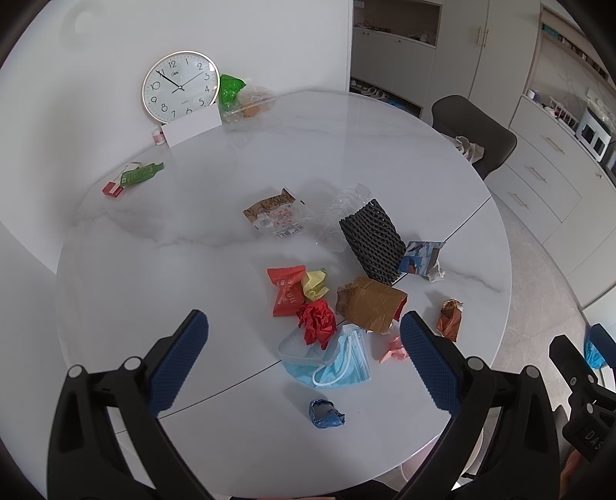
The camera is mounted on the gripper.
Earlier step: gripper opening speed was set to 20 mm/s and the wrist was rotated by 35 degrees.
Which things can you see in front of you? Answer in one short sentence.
I can see a round clock, a blue face mask, a small green bottle, crumpled wrappers and paper, some clear plastic, a piece of black textured material and a dark chair.
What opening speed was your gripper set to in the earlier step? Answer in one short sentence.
The gripper opening speed was set to 20 mm/s.
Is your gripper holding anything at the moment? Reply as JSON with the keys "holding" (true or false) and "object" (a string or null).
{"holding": false, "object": null}
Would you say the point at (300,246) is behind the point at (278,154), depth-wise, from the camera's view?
No
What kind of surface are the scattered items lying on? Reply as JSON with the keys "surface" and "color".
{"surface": "table", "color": "white"}
